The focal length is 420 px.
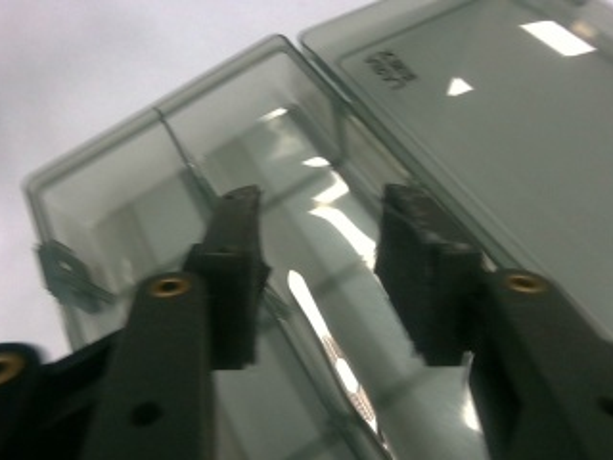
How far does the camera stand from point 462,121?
0.634 ft

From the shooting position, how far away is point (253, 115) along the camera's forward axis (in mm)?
218

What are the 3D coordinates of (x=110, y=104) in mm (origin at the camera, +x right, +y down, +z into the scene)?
(-117, -75, 242)

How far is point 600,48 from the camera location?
19.8cm

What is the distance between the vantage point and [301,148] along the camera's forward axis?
20.4 centimetres

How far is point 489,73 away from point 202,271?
18.6 centimetres

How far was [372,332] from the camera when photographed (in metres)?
0.161

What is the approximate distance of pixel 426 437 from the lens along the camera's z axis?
0.470 ft

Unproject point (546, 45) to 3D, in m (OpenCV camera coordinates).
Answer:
(0.116, -0.090, 0.205)

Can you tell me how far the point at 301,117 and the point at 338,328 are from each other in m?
0.108

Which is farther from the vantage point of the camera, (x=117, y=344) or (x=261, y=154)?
(x=261, y=154)

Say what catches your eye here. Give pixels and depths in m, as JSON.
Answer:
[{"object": "lid", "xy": [539, 125], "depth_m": 0.187}]

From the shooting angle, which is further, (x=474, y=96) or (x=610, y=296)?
(x=474, y=96)

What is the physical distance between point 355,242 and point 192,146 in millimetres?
97

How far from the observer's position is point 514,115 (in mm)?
191

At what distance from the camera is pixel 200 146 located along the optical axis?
21.3 cm

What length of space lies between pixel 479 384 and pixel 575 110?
16.4 centimetres

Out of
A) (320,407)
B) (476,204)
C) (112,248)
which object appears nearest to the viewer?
(320,407)
